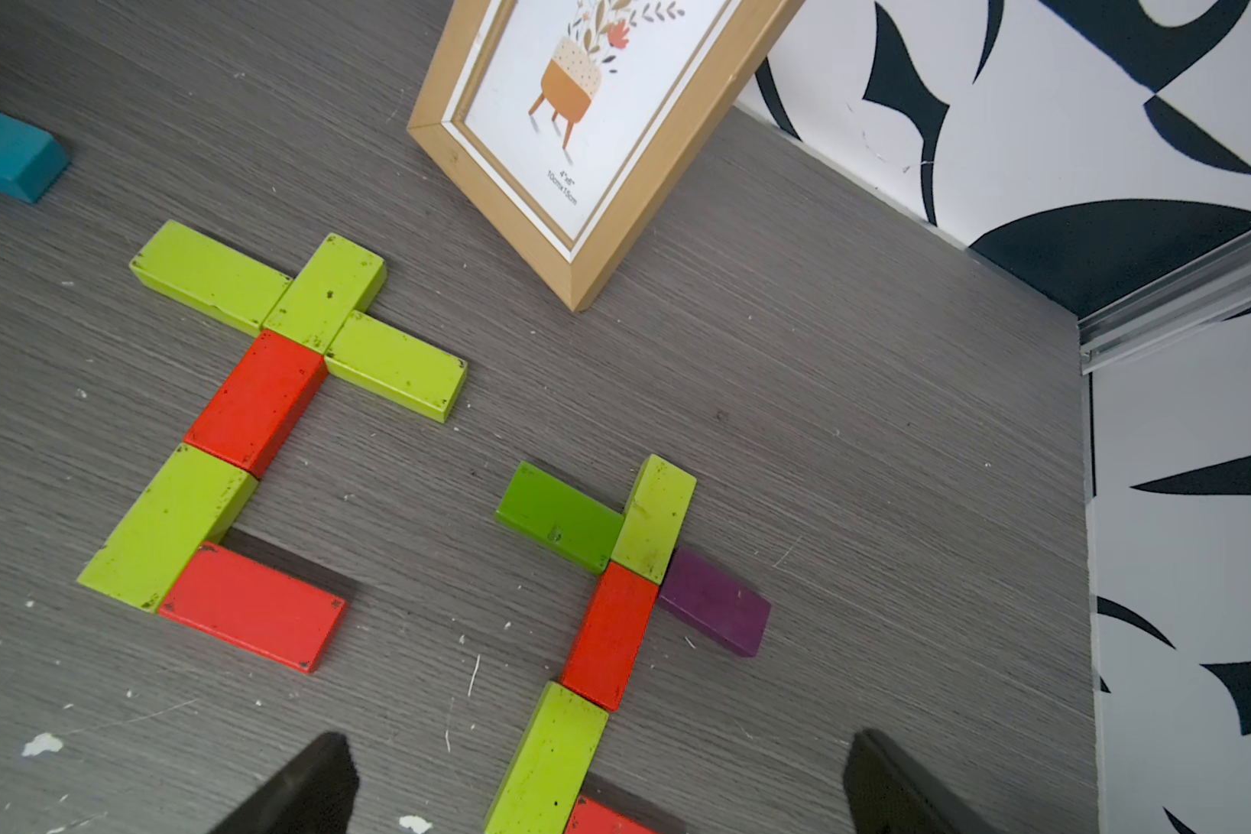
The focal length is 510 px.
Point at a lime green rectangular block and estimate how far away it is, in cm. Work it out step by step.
Location: (532, 807)
Endpoints: (514, 759), (579, 788)
Size in pixels = √((579 − 514)² + (788 − 759)²) = 71 px
Physical size ≈ 3.0 cm
Distance = focal length × physical size / size in pixels = 510 × 3.0 / 71 = 21.5 cm
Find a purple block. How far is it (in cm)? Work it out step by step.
Location: (705, 597)
Endpoints: (666, 572), (763, 633)
Size in pixels = √((763 − 666)² + (633 − 572)²) = 115 px
Physical size ≈ 5.9 cm
Distance = focal length × physical size / size in pixels = 510 × 5.9 / 115 = 26.2 cm
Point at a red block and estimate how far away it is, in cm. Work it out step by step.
Location: (267, 613)
Endpoints: (180, 576), (327, 640)
Size in pixels = √((327 − 180)² + (640 − 576)²) = 160 px
Physical size ≈ 6.1 cm
Distance = focal length × physical size / size in pixels = 510 × 6.1 / 160 = 19.4 cm
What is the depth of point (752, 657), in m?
0.269
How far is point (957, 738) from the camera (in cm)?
28.9
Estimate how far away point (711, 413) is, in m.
0.311
